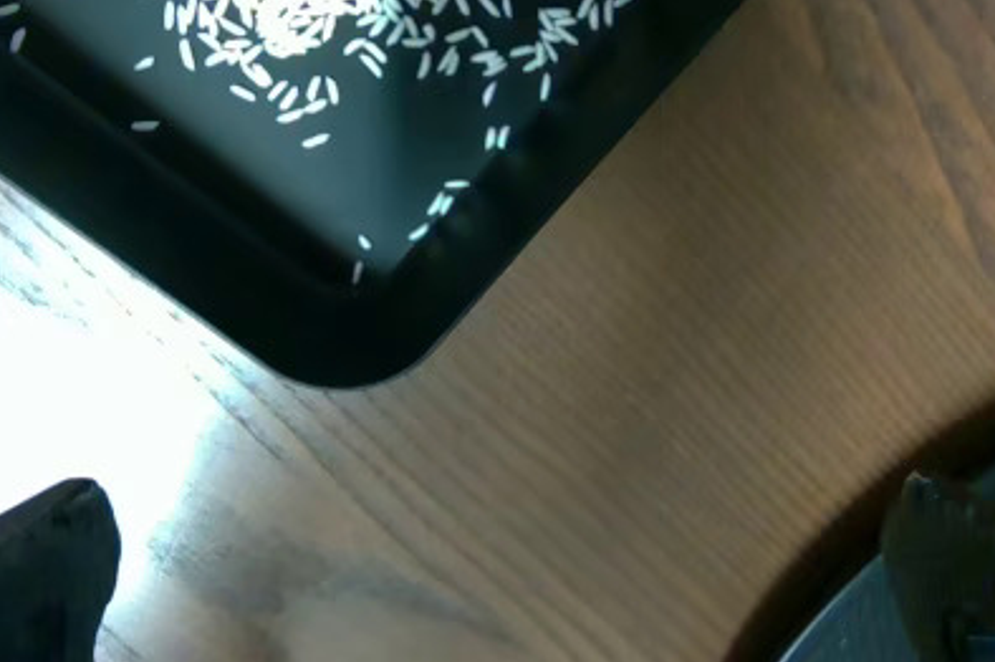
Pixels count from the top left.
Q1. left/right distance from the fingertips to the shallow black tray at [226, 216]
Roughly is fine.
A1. 7 centimetres to the left.

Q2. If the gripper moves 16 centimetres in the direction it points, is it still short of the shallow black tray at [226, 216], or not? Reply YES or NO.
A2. NO.

